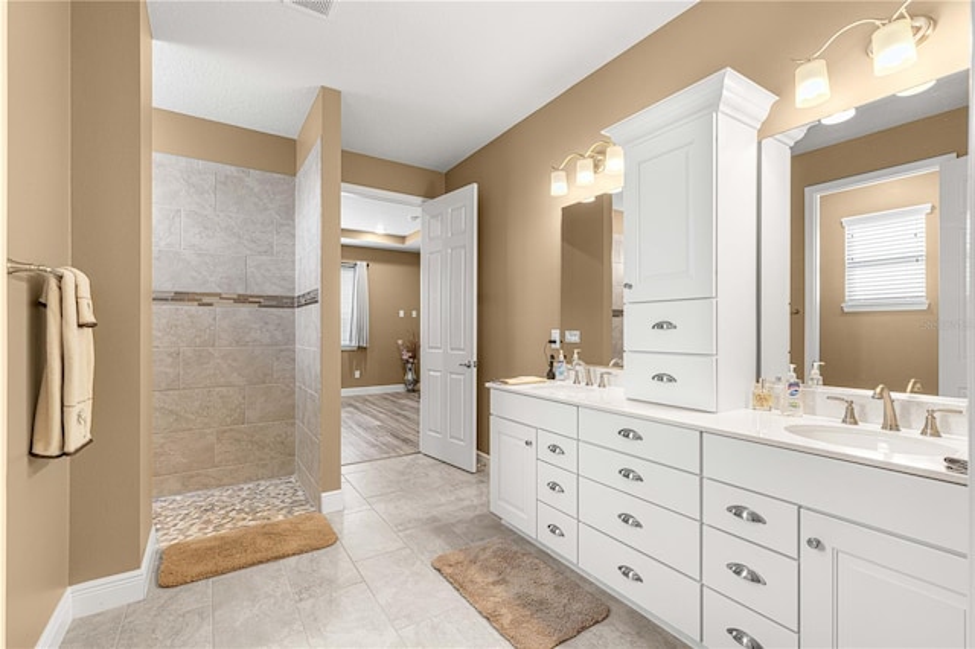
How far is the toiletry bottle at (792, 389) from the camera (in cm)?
175.9
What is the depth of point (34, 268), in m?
1.414
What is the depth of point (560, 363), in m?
2.986
